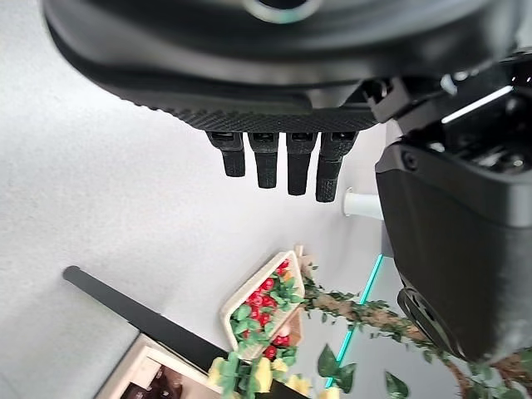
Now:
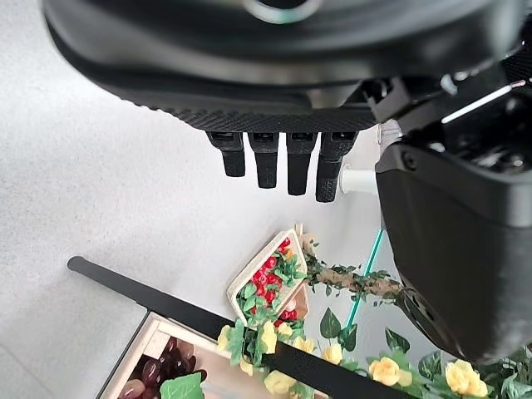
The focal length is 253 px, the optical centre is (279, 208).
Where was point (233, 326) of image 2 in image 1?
[226, 358]
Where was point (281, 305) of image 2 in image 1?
[274, 330]
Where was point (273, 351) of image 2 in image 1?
[266, 390]
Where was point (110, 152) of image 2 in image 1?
[119, 163]
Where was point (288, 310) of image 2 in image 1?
[281, 335]
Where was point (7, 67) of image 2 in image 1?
[28, 75]
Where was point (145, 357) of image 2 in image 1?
[132, 385]
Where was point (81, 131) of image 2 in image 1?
[93, 142]
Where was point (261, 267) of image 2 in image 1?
[257, 288]
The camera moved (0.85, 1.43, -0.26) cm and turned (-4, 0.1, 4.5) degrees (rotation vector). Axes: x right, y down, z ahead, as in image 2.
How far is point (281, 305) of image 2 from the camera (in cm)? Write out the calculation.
Same point in image 1: (274, 330)
Lens distortion: small
Without the rotation = (274, 330) rotated by (4, -0.1, -4.5) degrees = (282, 309)
Shift in y = 309 - 305 = 4 px, too small to triangulate
Depth ~ 117.5 cm
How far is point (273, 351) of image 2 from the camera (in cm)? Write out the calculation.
Same point in image 1: (266, 390)
Lens distortion: small
Without the rotation = (266, 390) rotated by (4, -0.1, -4.5) degrees = (279, 365)
Shift in y = 365 - 351 = 14 px
Pixels from centre = 365 - 208 = 157 px
Depth = (focal length * move down - pixels from centre * move ahead) / shift = (253 * 1.43 - 157 * (-0.26)) / 14 = (361.79 - (-40.82)) / 14 = 402.61 / 14 = 28.8 cm
